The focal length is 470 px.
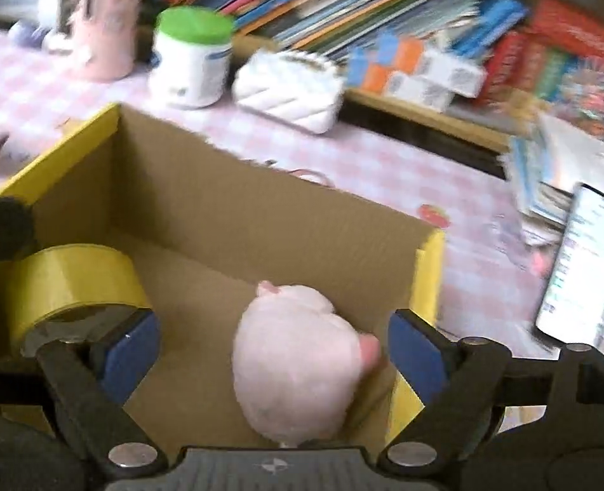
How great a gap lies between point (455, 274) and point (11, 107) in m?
0.51

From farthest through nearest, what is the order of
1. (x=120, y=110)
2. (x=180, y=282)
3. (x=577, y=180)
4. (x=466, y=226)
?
(x=466, y=226), (x=577, y=180), (x=180, y=282), (x=120, y=110)

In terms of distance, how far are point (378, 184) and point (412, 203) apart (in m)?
0.04

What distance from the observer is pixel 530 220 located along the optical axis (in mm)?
478

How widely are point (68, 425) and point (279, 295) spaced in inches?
9.49

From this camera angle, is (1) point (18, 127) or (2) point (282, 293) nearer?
(2) point (282, 293)

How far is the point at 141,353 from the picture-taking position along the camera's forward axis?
0.355 ft

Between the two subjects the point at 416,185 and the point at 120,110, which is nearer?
the point at 120,110

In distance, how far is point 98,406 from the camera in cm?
6.7

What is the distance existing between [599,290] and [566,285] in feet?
0.13

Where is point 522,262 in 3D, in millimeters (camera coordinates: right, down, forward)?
(248, 22, 496)

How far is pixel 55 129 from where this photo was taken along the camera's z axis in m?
0.45

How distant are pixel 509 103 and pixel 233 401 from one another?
61.3 centimetres

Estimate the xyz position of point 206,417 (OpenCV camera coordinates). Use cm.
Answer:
(-5.9, 11.0, 28.5)

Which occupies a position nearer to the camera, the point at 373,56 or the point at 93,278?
the point at 93,278

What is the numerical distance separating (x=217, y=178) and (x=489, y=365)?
254mm

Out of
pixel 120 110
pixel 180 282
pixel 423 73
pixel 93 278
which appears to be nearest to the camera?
pixel 93 278

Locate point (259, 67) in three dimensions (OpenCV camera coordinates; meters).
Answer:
(-0.049, -0.210, 0.533)

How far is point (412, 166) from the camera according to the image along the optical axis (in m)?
0.57

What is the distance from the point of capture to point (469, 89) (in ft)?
1.93

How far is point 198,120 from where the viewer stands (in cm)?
52.3

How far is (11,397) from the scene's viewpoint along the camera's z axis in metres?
0.07

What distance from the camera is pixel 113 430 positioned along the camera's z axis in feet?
0.20
